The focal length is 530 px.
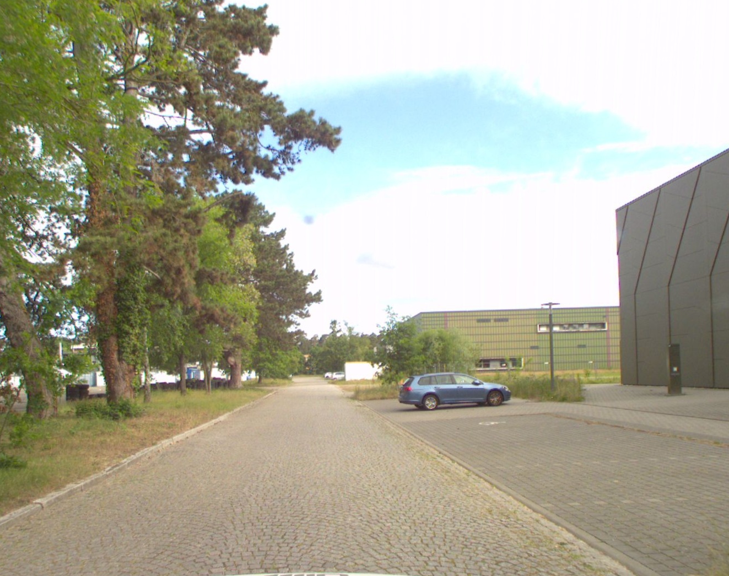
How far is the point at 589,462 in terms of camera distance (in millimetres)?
9149

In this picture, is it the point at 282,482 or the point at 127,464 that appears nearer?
the point at 282,482

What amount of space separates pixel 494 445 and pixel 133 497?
764 cm

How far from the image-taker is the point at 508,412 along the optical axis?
1868 centimetres

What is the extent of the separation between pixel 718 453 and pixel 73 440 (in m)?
12.0

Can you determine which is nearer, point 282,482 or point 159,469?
point 282,482

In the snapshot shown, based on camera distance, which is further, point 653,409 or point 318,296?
point 318,296

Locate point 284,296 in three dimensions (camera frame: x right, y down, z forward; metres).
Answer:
(-5.78, 0.60, 36.93)

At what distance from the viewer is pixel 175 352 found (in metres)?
29.1

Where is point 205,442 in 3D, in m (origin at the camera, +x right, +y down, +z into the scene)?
(-3.73, 3.52, 11.75)

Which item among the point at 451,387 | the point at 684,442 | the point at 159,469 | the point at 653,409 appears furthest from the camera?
the point at 451,387

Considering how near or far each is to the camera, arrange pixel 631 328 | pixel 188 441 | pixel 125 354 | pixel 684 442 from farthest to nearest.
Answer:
pixel 631 328, pixel 125 354, pixel 188 441, pixel 684 442

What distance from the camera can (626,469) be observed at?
8.42 metres

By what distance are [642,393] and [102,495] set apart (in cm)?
2383

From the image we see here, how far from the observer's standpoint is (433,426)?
1572cm

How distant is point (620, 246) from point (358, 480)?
29.7 meters

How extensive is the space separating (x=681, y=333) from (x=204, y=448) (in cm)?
2488

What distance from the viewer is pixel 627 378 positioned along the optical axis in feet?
104

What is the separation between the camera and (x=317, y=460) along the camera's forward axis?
29.6ft

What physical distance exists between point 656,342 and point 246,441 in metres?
24.5

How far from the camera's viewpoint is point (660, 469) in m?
8.40

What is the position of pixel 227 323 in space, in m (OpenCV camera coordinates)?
(-5.17, 1.29, 19.40)

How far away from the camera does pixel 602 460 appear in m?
9.31
